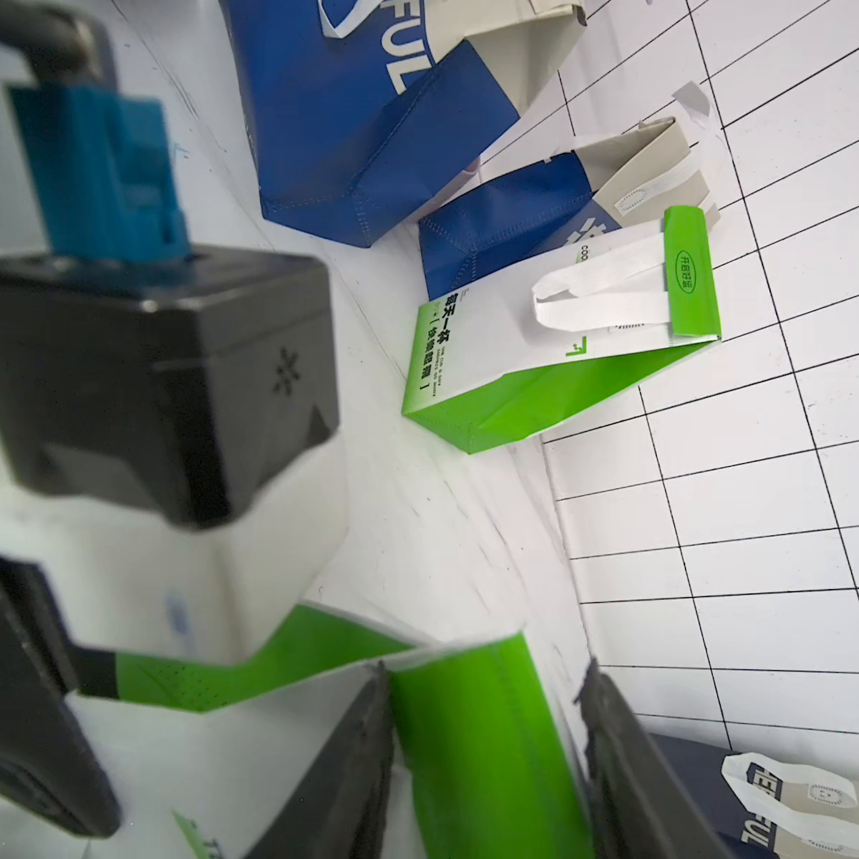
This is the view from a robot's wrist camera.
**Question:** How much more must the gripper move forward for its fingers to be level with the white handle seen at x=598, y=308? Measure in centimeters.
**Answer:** Approximately 28.7 centimeters.

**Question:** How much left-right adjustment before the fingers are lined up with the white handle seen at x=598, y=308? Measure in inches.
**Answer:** Maybe 3.1 inches to the right.

